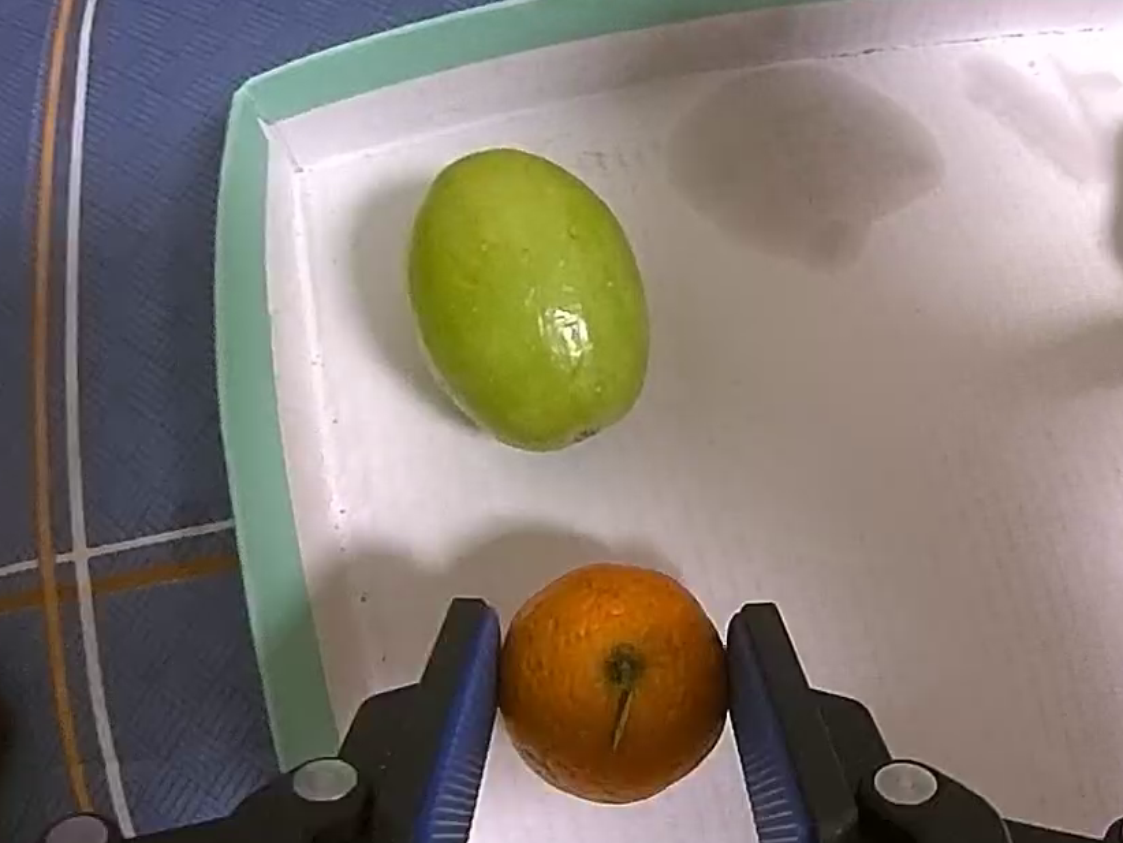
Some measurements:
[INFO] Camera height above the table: 14.8 cm.
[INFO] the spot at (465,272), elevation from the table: 3.5 cm.
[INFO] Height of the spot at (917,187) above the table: 0.0 cm.
